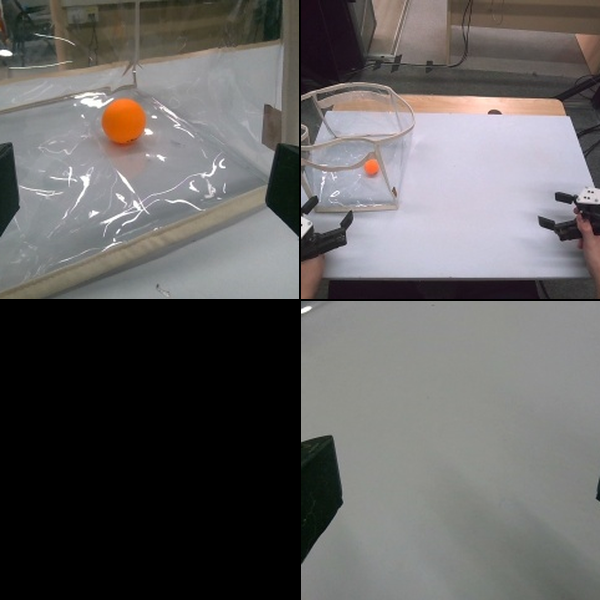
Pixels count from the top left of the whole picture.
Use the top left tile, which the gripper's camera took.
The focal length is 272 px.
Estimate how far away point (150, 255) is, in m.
0.156
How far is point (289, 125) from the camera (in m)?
0.169
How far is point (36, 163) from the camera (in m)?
0.235
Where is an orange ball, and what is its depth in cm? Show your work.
Pixel: (123, 121)
Edge pixels: (123, 97), (123, 144)
Size in the image = 144 - 97 = 47 px
Actual size ≈ 4.3 cm
Depth = focal length * actual size / size in the image = 272 * 4.3 / 47 = 24.9 cm
